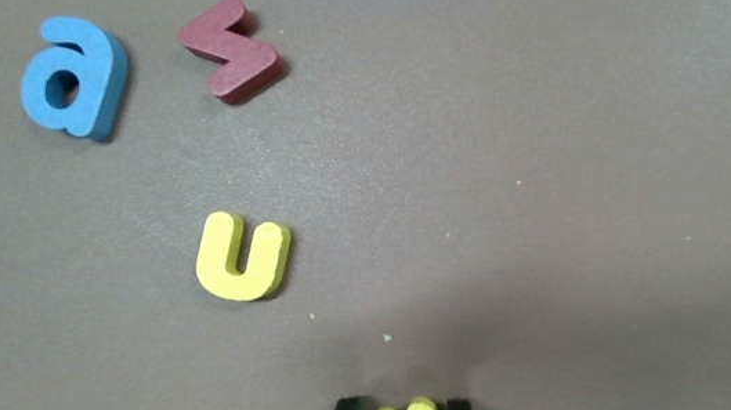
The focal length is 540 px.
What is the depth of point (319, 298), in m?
0.160
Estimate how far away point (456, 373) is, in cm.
15.9
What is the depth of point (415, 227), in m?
0.161
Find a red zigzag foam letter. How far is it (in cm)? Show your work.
Position in the image: (214, 36)
Endpoints: (204, 12), (256, 90)
Apparent size = sqrt((256 - 204)^2 + (90 - 12)^2) = 94 px
Physical size: about 2.6 cm
Depth = focal length * physical size / apparent size = 540 * 2.6 / 94 = 14.9 cm
